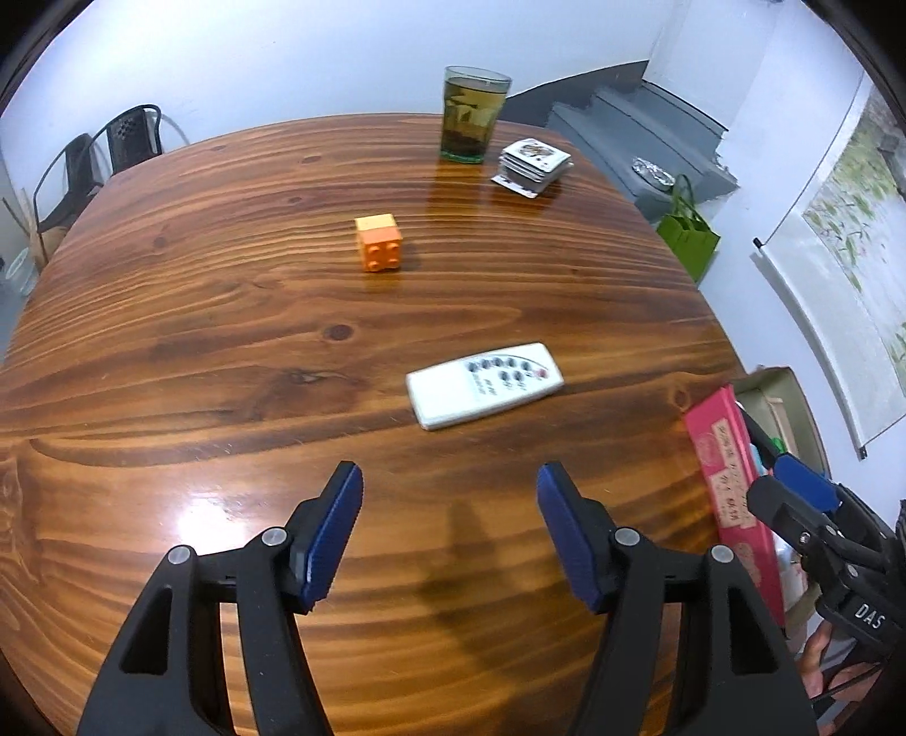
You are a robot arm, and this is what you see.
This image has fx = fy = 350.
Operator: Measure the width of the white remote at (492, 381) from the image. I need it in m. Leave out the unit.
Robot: 0.041
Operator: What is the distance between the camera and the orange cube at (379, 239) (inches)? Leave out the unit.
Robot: 10.2
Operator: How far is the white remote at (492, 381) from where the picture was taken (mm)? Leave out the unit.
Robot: 226
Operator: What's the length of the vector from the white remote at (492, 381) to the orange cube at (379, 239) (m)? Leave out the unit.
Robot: 0.145
